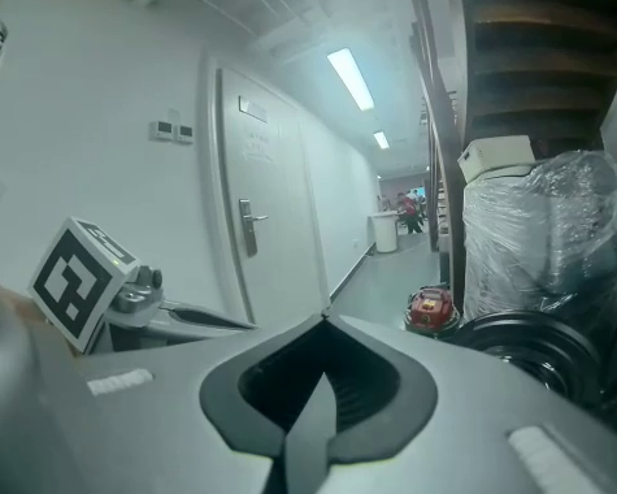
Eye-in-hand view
**Checking: how far is the point at <231, 98> from my camera right now? Answer in a sentence.**
The picture puts the point at <231, 98> at a depth of 97.2cm.

**Checking: how far is the point at <255, 52> from my camera right now? Answer in a sentence.**
The picture puts the point at <255, 52> at a depth of 109.6cm.

**Checking: how far is the point at <169, 287> from my camera right now? Answer in a sentence.**
The picture puts the point at <169, 287> at a depth of 77.0cm.

**Checking: how far is the point at <174, 77> from my camera right now? Answer in a sentence.**
The picture puts the point at <174, 77> at a depth of 67.3cm.

